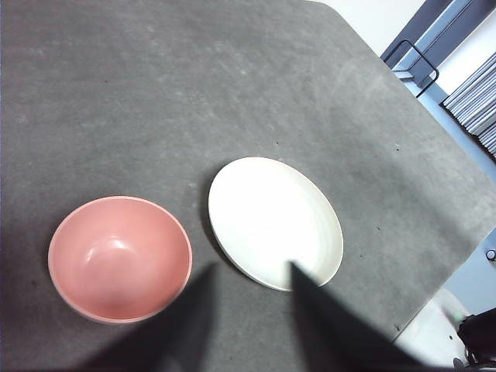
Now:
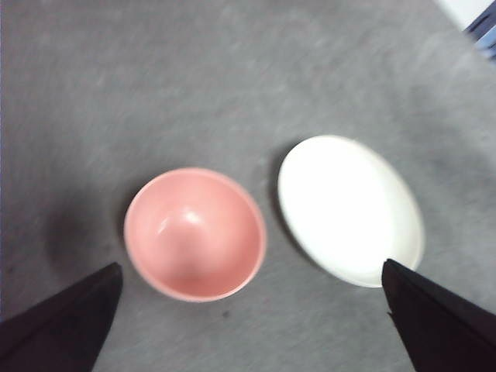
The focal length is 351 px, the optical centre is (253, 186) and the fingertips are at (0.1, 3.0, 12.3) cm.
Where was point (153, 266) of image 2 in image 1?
[80, 296]
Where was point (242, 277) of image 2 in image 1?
[172, 294]
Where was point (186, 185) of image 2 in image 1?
[112, 212]
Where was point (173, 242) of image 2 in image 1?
[101, 270]
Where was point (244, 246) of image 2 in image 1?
[174, 266]
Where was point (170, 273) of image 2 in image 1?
[98, 301]
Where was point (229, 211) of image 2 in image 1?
[159, 233]
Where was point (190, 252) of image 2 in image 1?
[119, 278]
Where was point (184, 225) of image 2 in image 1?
[113, 252]
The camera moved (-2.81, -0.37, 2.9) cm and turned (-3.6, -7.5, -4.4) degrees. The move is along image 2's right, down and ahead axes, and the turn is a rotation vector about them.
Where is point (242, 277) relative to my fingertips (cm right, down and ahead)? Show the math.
Match in image 1: (172, 294)
Lens distortion: small
With the camera's turn undone = (172, 294) rotated by (3.6, 7.5, 4.4) degrees = (213, 264)
Shift in x = 213 - 242 = -29 px
Pixels from centre = 213 - 253 = -40 px
Depth = (focal length * move right - pixels from centre * move ahead) / shift = (351 * (-2.81) - (-40) * 2.9) / (-29) = (-986.31 - (-116)) / (-29) = -870.31 / (-29) = 30.0 cm
Right of the camera = (x - centre x) * depth / focal length = (242 - 253) * 30.0 / 351 = -0.9 cm
Down from the camera = (y - centre y) * depth / focal length = (277 - 186) * 30.0 / 351 = 7.8 cm
From the fingertips = (right, down, depth) - fingertips = (-0.9, 7.8, 30.0) - (0.1, 3.0, 12.3) = (-1.0, 4.8, 17.7) cm
Would the fingertips close on that exact spot? no
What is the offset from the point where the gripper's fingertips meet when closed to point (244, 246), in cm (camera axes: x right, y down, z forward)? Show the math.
Match in image 1: (174, 266)
Lens distortion: small
With the camera's turn undone = (174, 266) rotated by (3.6, 7.5, 4.4) degrees = (217, 237)
Shift in x = 217 - 244 = -27 px
Pixels from centre = 217 - 253 = -36 px
Depth = (focal length * move right - pixels from centre * move ahead) / shift = (351 * (-2.81) - (-36) * 2.9) / (-27) = (-986.31 - (-104.4)) / (-27) = -881.91 / (-27) = 32.7 cm
Right of the camera = (x - centre x) * depth / focal length = (244 - 253) * 32.7 / 351 = -0.8 cm
Down from the camera = (y - centre y) * depth / focal length = (246 - 186) * 32.7 / 351 = 5.6 cm
From the fingertips = (right, down, depth) - fingertips = (-0.8, 5.6, 32.7) - (0.1, 3.0, 12.3) = (-0.9, 2.6, 20.4) cm
Would the fingertips close on that exact spot? no
